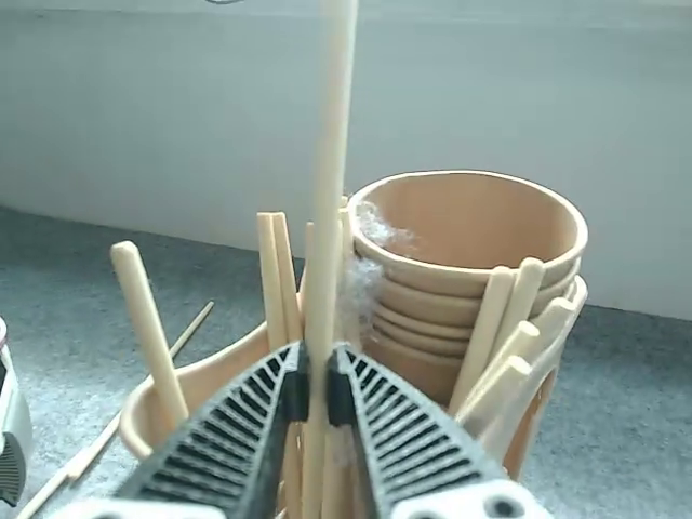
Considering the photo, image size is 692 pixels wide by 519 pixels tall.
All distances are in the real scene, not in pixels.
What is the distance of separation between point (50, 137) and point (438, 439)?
0.868m

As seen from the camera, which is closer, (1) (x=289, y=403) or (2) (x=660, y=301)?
(1) (x=289, y=403)

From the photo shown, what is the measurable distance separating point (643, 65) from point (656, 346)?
0.971 feet

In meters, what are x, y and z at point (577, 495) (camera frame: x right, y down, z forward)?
(0.181, 0.189, 0.394)

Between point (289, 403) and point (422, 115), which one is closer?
point (289, 403)

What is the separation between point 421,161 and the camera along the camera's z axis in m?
0.596

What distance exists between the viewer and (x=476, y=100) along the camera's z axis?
21.42 inches

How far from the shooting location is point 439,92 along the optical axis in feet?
1.803

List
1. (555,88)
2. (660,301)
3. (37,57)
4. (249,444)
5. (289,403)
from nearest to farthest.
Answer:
(249,444) → (289,403) → (555,88) → (660,301) → (37,57)

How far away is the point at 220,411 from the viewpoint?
0.101 m

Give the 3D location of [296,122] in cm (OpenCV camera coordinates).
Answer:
(-7.3, -17.8, 62.6)

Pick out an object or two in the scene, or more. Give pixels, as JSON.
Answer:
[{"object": "wooden chopstick", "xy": [330, 162]}, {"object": "beige basket", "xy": [207, 373]}]

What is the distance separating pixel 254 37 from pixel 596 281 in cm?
51.5

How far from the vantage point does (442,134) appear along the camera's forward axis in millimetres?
576

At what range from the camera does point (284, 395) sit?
0.114 m

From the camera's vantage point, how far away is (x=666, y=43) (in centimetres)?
46.1

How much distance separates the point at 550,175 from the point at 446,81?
6.34 inches

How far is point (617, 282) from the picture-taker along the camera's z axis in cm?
59.8
